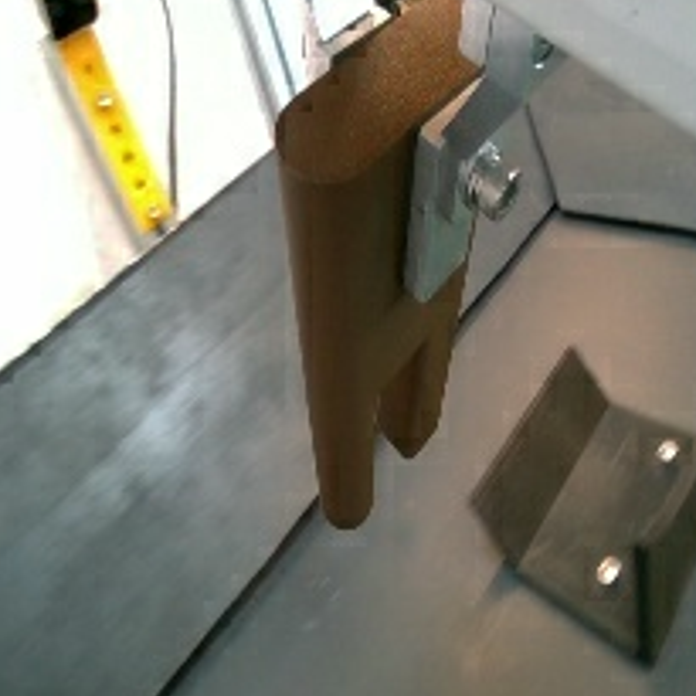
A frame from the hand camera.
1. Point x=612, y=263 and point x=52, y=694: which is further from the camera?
point x=612, y=263
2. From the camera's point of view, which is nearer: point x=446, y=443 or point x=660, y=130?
point x=446, y=443
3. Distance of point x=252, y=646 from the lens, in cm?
35.6 cm
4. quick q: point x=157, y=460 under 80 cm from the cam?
yes
